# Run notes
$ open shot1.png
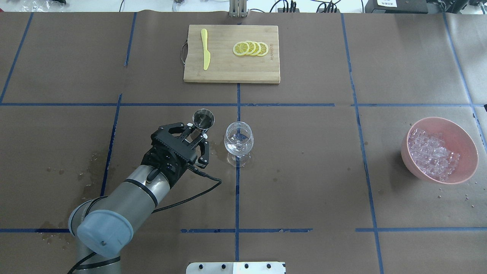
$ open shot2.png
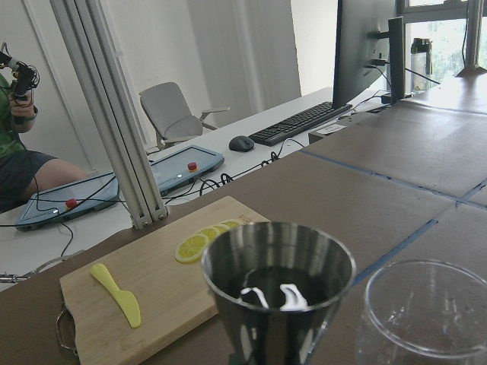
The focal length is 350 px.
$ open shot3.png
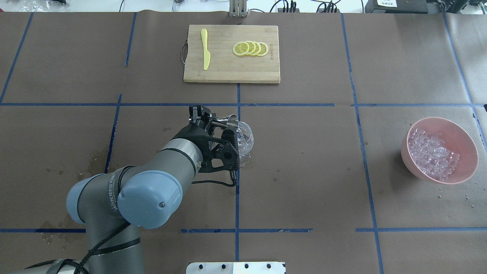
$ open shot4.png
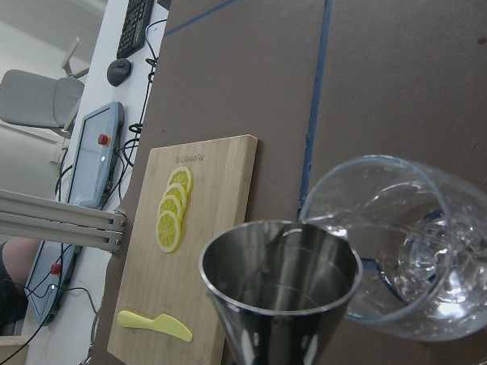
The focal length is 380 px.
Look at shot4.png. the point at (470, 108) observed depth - 314 mm.
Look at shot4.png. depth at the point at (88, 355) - 833 mm.
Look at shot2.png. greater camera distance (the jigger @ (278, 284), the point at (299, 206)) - The point at (299, 206).
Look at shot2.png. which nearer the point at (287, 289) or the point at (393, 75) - The point at (287, 289).
